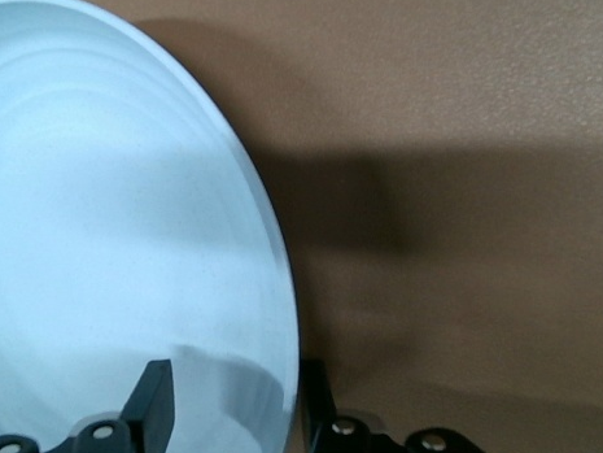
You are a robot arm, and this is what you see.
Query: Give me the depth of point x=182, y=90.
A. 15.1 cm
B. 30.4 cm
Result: A
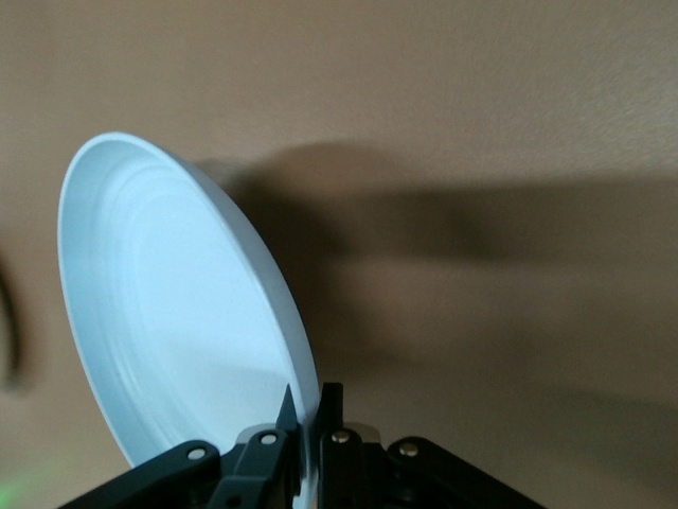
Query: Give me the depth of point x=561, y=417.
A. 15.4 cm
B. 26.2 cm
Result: A
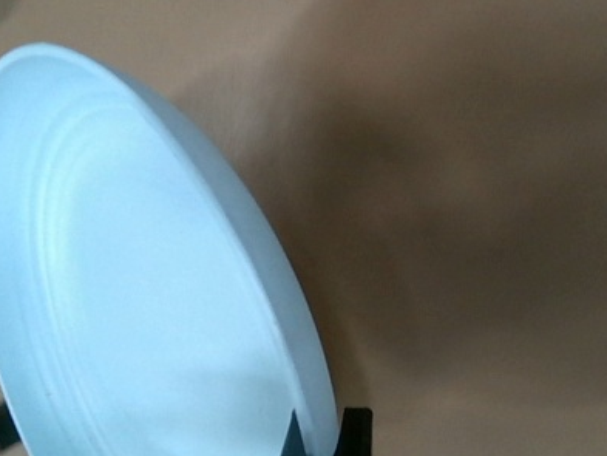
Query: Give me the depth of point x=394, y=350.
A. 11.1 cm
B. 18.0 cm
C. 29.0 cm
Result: C
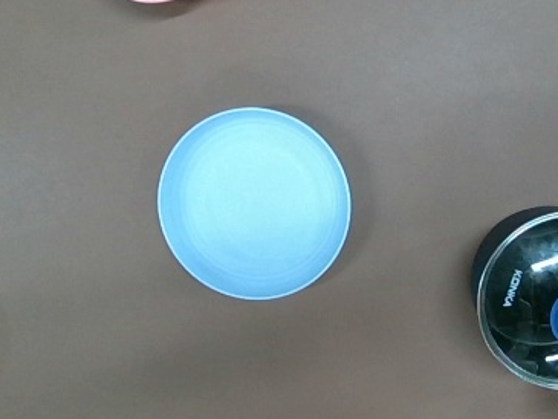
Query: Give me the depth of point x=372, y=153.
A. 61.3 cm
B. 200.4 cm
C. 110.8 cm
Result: A
